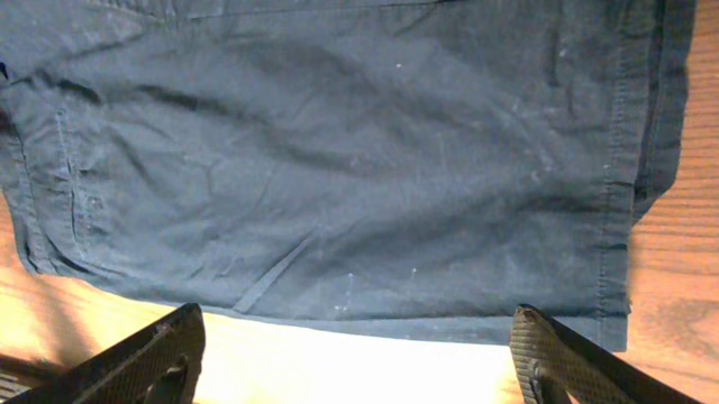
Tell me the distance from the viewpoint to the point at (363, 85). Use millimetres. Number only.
225
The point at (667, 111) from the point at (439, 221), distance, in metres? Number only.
0.132
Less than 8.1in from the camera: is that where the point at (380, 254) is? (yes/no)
No
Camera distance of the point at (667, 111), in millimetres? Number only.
183
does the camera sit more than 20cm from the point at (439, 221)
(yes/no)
Yes
